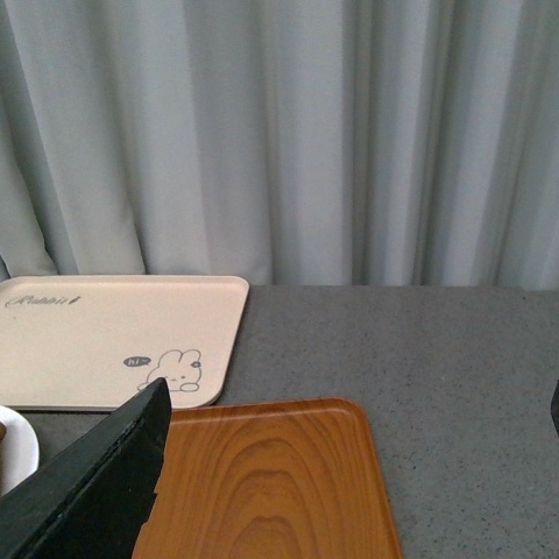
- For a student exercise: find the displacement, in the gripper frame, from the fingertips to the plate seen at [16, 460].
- 0.270 m to the left, 0.267 m down and 0.196 m forward, relative to the hand.
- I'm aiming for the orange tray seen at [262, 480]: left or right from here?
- From what I can see, left.
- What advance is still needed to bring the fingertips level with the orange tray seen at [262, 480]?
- Around 0.189 m forward.
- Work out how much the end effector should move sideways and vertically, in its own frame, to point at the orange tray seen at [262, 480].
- To line the gripper up with the orange tray seen at [262, 480] in its own frame, it should move 0.054 m to the left and 0.282 m down.
